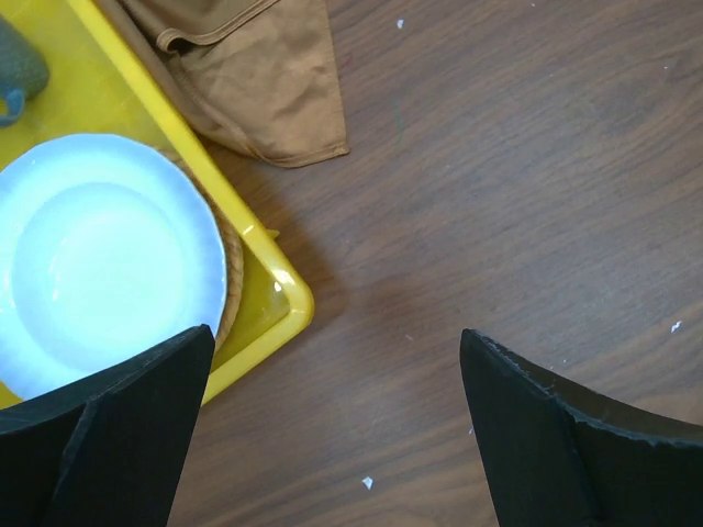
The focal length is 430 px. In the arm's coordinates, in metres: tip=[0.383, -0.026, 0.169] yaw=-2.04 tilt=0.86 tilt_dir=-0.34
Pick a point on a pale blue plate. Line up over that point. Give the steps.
Pale blue plate: at (99, 258)
Going straight down, the gripper lands at: (376, 304)
Error right in the image ≈ -0.186 m
Error up in the image ≈ 0.031 m
Image right, in the arm's axes = (cos(yaw), sin(yaw)) = (cos(-2.04), sin(-2.04)) = (-0.452, -0.892)
Image up, in the arm's axes = (-sin(yaw), cos(yaw)) = (0.892, -0.452)
Move = error right × image right + error up × image up = -0.186 × (-0.452, -0.892) + 0.031 × (0.892, -0.452) = (0.112, 0.152) m
Target = tip + move = (0.383, -0.026) + (0.112, 0.152) = (0.495, 0.126) m
Length of the move = √(0.112² + 0.152²) = 0.189 m
Already lined up (within 0.02 m)? 0.189 ≥ 0.02, so no
